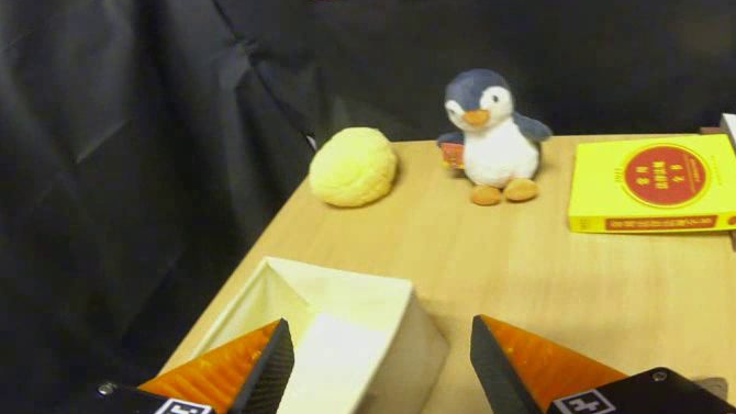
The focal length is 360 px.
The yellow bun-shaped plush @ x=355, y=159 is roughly 0.149 meters across.
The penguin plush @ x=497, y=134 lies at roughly 0.488 meters from the camera.
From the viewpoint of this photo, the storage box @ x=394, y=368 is 0.251 meters away.
